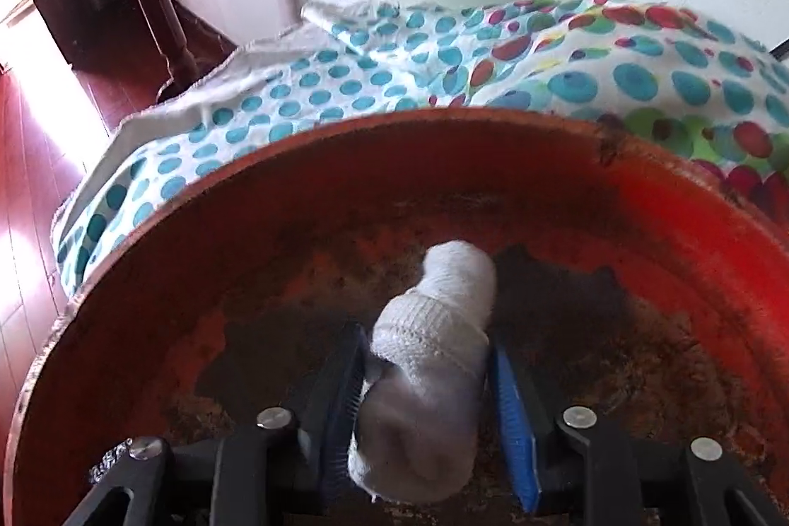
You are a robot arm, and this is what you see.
which one closer to camera, the white rolled sock or the basin? Use a full sentence.
Out of the white rolled sock and the basin, closest to the camera is the white rolled sock.
Is the breadth of the white rolled sock smaller than 70 mm?
yep
